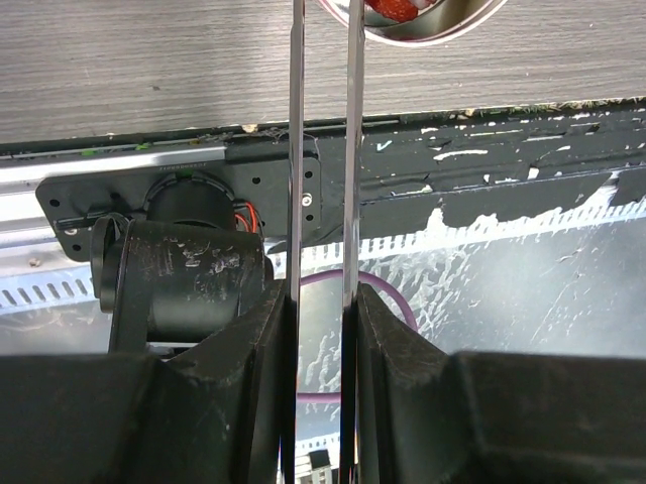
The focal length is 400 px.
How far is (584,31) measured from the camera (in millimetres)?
294

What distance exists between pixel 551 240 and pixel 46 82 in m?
0.467

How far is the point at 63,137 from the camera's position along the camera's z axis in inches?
10.11

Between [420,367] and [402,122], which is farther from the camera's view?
[402,122]

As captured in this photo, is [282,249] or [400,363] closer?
[400,363]

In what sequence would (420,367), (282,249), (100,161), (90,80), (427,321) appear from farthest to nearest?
1. (427,321)
2. (282,249)
3. (100,161)
4. (90,80)
5. (420,367)

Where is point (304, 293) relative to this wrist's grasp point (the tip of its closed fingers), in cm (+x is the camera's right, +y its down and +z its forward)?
(-1.7, 3.3, 24.4)

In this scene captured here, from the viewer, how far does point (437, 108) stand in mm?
305

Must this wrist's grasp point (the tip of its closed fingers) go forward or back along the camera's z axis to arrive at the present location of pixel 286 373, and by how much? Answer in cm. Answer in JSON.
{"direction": "back", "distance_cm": 2.8}

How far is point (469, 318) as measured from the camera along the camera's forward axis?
48.2cm

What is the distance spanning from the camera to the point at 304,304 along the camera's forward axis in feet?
1.322

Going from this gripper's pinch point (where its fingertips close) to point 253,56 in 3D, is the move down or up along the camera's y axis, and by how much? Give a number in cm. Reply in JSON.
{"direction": "up", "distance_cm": 13.8}

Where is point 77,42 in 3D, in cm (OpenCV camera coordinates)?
(-14.3, -11.7, 22.7)

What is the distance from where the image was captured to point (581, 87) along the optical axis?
0.323 meters

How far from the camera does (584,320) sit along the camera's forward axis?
0.550 m

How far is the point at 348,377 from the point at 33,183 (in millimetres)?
271

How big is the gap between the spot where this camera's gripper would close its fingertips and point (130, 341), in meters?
0.089

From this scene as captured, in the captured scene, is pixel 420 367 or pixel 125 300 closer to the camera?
pixel 420 367

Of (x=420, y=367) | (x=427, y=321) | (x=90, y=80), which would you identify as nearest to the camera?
(x=420, y=367)

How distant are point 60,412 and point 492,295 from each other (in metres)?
0.487

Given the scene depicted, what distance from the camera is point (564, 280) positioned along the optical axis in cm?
48.0

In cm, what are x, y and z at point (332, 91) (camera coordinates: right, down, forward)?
(0.6, -10.8, 27.9)

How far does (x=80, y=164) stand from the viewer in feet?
0.881

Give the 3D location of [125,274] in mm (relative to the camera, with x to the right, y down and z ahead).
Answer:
(-88, 14, 175)

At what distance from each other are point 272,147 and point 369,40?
3.94 inches

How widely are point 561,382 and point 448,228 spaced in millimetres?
363

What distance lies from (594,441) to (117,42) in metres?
0.281
